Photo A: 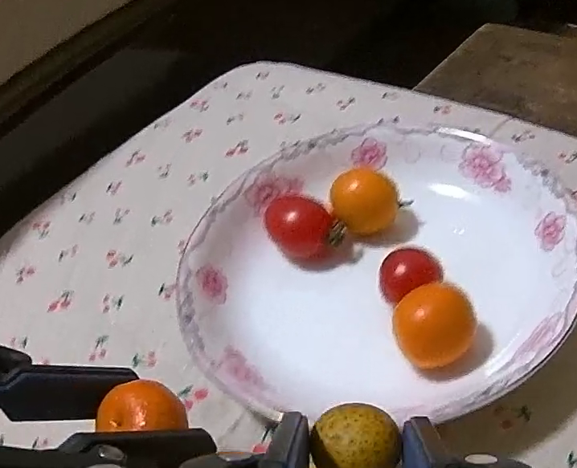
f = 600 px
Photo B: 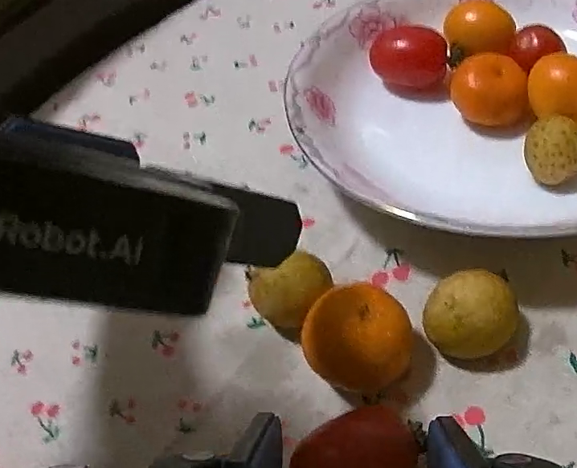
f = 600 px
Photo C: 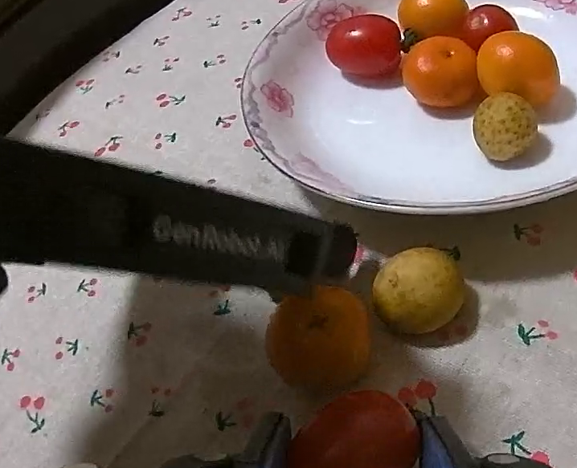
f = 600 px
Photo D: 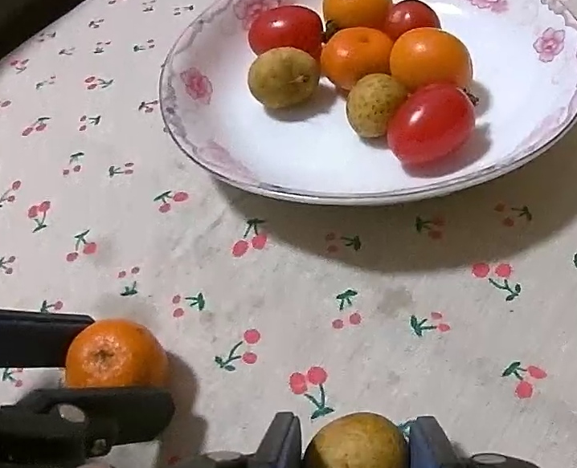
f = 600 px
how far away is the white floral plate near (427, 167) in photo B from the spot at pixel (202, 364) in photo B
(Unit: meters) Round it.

approx. 0.12 meters

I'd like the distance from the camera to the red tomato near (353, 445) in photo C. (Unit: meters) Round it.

approx. 0.13 meters

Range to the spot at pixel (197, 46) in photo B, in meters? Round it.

approx. 0.36 meters

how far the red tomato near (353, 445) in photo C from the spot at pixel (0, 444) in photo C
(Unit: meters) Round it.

approx. 0.17 meters

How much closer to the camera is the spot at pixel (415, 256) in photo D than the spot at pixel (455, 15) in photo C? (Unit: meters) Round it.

0.05 meters

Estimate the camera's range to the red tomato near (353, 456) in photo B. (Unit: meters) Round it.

approx. 0.13 meters

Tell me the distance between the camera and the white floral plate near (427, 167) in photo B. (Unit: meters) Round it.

approx. 0.24 meters

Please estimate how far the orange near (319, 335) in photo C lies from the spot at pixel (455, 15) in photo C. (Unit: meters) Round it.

approx. 0.17 meters

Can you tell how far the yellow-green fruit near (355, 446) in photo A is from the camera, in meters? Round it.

approx. 0.13 meters

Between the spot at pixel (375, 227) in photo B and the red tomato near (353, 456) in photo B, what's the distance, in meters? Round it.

approx. 0.11 meters

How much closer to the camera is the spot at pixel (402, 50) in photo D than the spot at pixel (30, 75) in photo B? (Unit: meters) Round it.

0.13 meters

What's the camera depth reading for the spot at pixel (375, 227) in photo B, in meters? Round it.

approx. 0.23 meters

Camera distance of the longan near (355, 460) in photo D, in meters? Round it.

approx. 0.13 meters

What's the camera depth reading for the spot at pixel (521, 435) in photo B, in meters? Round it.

approx. 0.16 meters

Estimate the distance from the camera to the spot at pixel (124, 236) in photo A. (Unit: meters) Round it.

approx. 0.36 meters

